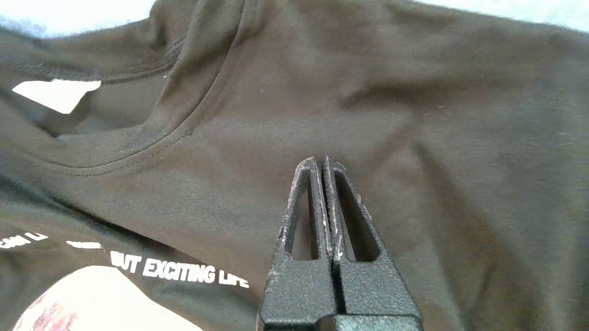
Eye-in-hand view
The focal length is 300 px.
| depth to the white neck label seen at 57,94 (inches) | 6.2 |
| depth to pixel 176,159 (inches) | 5.8 |
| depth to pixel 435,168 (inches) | 5.0 |
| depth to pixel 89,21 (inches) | 6.2 |
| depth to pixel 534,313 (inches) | 4.9 |
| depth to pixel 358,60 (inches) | 5.0 |
